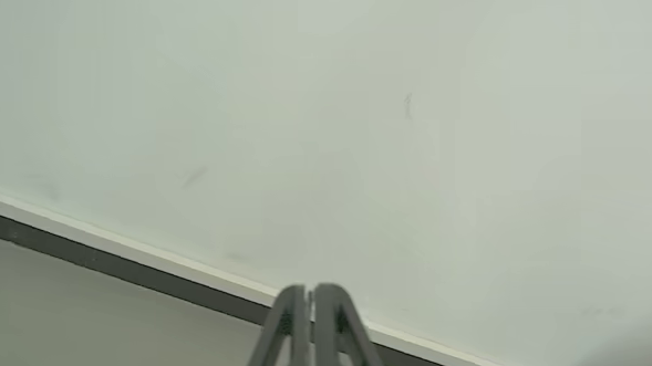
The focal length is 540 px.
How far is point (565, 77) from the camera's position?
58.3 cm

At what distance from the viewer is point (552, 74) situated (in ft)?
1.912

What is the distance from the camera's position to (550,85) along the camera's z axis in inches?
23.15

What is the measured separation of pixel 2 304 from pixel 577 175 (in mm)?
696

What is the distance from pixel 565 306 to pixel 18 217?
0.732 meters

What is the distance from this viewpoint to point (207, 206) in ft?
2.212

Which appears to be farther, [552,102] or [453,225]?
[453,225]

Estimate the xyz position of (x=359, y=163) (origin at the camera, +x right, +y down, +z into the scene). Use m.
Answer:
(0.038, -0.021, 0.638)

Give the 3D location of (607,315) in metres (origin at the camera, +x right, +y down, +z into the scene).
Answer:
(0.379, 0.179, 0.724)

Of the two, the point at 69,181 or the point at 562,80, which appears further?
the point at 69,181

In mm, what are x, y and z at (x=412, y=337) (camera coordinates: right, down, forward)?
(123, 221, 754)

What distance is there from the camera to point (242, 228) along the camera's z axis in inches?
27.08

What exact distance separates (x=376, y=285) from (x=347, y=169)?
0.178 m

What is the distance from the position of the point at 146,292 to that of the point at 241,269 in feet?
0.457

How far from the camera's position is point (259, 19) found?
570 millimetres

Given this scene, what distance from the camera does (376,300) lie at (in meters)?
0.732

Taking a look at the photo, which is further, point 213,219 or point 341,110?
point 213,219

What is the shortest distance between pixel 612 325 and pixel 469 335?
190 mm

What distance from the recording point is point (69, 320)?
2.097ft

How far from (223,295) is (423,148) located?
1.099ft

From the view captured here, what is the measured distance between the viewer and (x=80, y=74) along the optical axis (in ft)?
1.979
